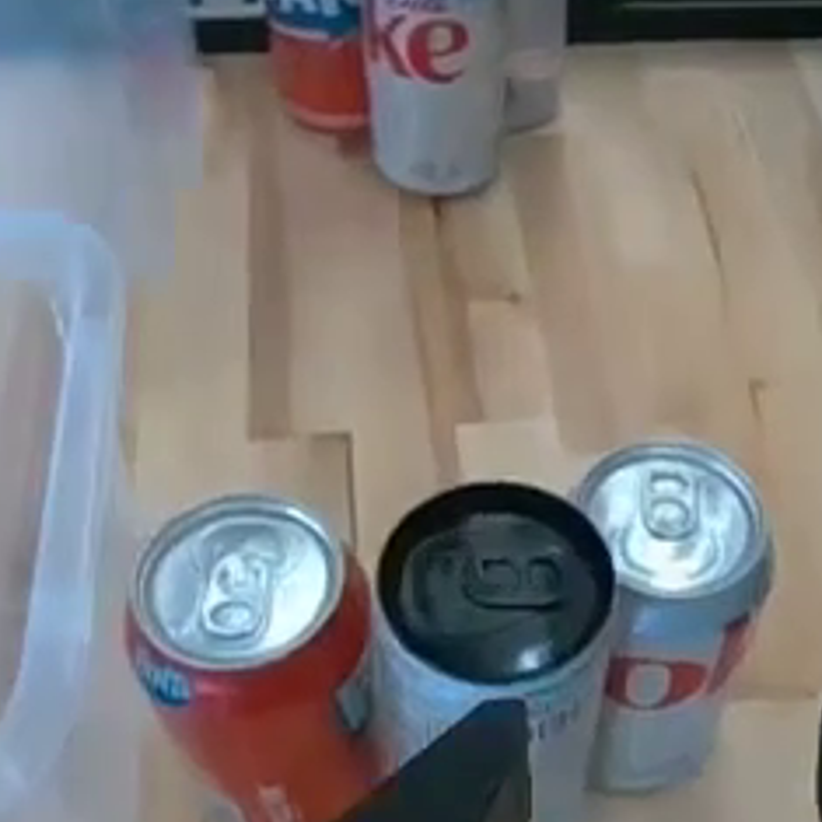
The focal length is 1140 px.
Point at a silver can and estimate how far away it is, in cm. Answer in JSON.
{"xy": [452, 89], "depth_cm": 51.7}
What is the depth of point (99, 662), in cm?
41.3
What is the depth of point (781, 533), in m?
0.464
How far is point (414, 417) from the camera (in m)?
0.486
